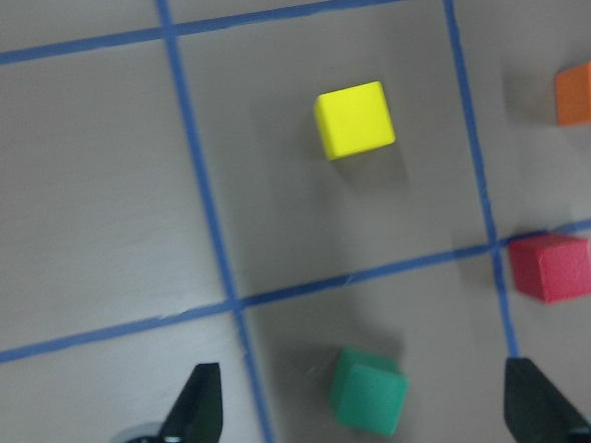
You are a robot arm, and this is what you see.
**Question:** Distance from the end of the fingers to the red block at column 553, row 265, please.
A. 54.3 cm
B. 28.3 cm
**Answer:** B. 28.3 cm

